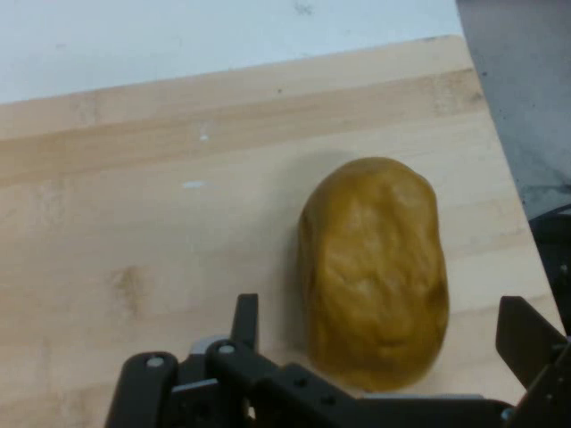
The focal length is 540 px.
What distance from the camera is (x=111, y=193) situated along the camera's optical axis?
0.257 metres

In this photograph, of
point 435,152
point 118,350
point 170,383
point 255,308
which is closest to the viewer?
point 170,383

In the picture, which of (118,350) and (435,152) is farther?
(435,152)

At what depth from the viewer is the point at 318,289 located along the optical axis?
0.683ft

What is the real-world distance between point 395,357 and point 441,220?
85 millimetres

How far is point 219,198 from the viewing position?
0.853 ft

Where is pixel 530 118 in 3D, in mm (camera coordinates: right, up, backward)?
(398, 156, -888)

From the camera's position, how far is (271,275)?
25.1cm

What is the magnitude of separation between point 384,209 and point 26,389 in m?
0.169

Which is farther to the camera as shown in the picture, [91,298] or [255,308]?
[91,298]

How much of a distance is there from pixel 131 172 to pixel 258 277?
80 millimetres

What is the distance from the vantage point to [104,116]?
268 millimetres

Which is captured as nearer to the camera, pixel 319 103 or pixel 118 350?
pixel 118 350

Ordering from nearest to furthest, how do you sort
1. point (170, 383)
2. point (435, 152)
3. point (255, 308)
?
1. point (170, 383)
2. point (255, 308)
3. point (435, 152)

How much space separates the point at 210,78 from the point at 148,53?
3.5 cm

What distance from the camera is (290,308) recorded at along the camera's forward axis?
0.814ft

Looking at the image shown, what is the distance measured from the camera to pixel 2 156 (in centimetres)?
25.9

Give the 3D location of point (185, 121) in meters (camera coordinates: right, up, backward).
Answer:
(-0.050, 0.046, -0.270)

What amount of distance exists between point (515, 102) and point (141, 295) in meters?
0.814

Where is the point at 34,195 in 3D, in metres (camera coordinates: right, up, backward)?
(-0.118, 0.008, -0.255)

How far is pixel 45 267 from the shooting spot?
0.246 m

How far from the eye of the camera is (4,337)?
0.237 metres

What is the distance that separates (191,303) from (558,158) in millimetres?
796
